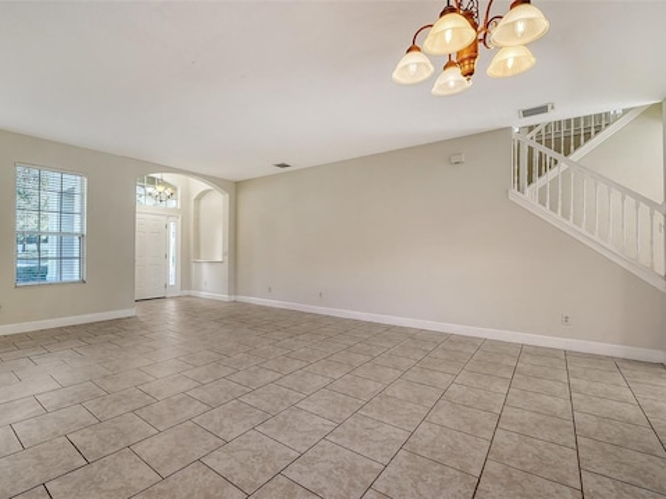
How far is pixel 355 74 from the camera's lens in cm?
293

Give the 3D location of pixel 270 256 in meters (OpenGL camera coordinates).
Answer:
(-1.43, -0.15, -6.71)

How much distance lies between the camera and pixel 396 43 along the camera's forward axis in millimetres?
2532

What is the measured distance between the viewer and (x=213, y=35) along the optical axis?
227cm

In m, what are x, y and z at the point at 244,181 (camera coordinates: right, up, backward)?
(-2.15, 1.61, -7.14)

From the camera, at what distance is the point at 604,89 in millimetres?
3515

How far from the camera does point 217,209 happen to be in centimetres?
766

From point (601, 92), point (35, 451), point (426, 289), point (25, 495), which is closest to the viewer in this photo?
point (25, 495)

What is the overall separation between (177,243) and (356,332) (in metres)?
5.56

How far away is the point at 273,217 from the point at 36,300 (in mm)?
4237

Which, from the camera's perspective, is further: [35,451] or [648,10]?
[648,10]

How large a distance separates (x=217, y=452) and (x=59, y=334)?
152 inches

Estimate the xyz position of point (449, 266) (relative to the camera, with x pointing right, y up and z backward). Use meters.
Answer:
(1.65, -0.24, -4.76)

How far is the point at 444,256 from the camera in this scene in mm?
4806

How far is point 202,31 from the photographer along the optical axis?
7.30 feet

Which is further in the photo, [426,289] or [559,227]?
[426,289]

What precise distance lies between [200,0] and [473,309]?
4.58 metres

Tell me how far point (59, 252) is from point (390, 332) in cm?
527

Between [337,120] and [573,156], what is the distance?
3.59 meters

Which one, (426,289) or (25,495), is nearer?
(25,495)

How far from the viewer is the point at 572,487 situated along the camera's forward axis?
5.62 feet

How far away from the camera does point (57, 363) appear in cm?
292

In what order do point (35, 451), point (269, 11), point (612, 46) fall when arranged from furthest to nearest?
point (612, 46)
point (269, 11)
point (35, 451)
